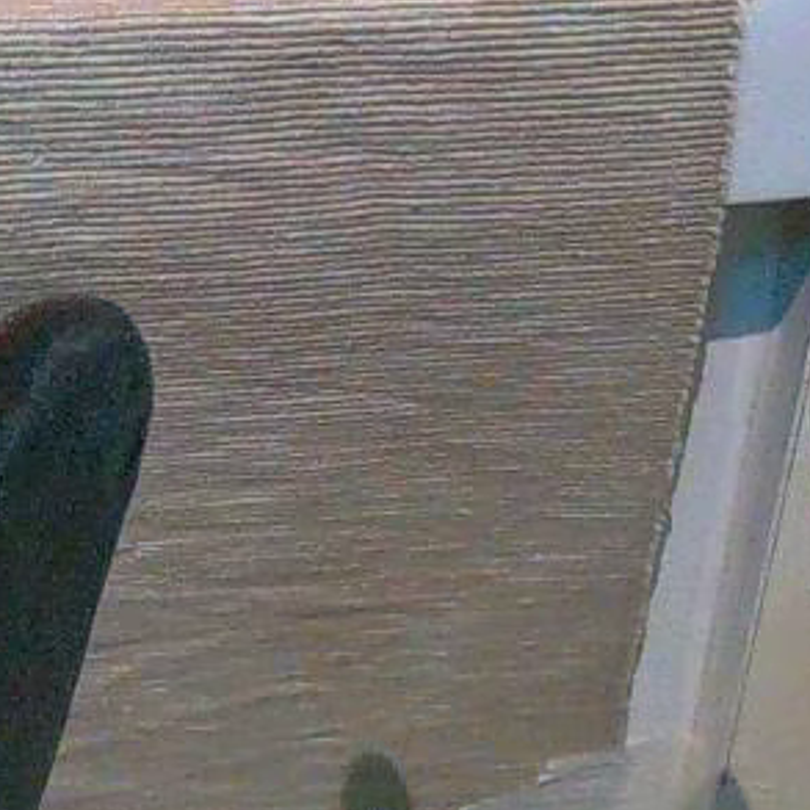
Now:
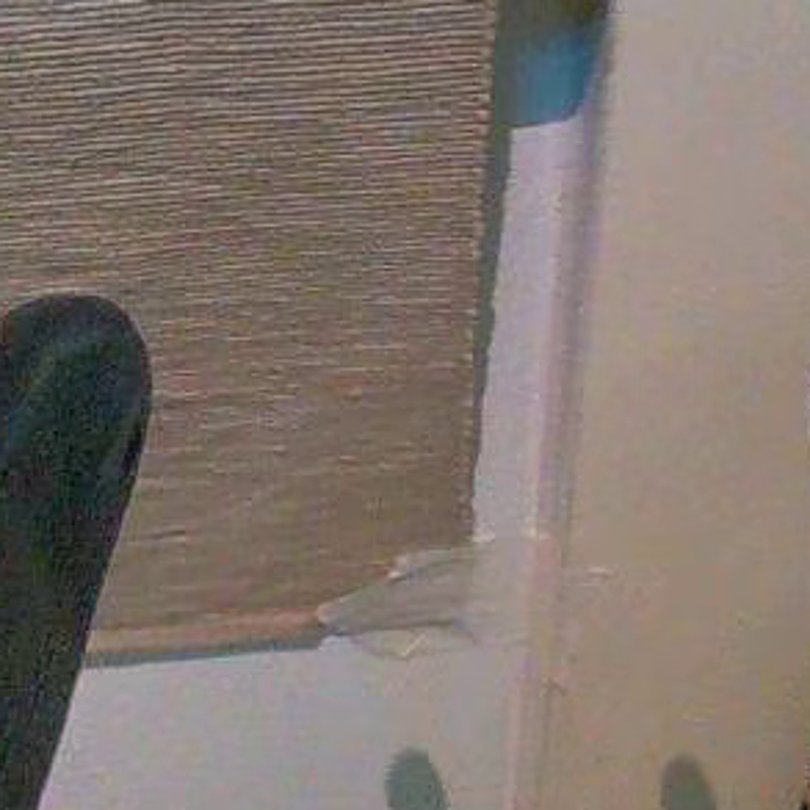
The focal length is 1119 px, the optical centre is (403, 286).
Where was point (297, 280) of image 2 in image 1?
[484, 495]
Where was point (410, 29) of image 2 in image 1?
[631, 258]
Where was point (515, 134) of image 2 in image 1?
[718, 363]
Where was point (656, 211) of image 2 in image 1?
out of view
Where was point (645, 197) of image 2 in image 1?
out of view
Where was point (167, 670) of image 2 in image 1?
out of view
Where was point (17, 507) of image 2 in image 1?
on the gripper
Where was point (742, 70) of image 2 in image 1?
out of view
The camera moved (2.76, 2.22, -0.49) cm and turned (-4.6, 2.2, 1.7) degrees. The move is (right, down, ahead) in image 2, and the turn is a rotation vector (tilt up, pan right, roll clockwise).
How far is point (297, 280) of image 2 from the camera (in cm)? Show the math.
In image 1: (484, 495)
Lens distortion: small
With the camera's turn undone = (484, 495) rotated by (4.6, -2.2, -1.7) degrees = (445, 401)
Shift in x = 445 - 297 = 148 px
Pixels from centre = 445 - 403 = 42 px
Depth = (focal length · move right - pixels from centre · move ahead) / shift = (1119 · 2.76 - 42 · (-0.49)) / 148 = (3088.44 - (-20.58)) / 148 = 3109.02 / 148 = 21.0 cm
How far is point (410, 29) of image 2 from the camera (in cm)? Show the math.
In image 1: (631, 258)
Lens distortion: small
With the camera's turn undone = (631, 258) rotated by (4.6, -2.2, -1.7) degrees = (585, 162)
Shift in x = 585 - 410 = 175 px
Pixels from centre = 585 - 403 = 182 px
Depth = (focal length · move right - pixels from centre · move ahead) / shift = (1119 · 2.76 - 182 · (-0.49)) / 175 = (3088.44 - (-89.18)) / 175 = 3177.62 / 175 = 18.2 cm
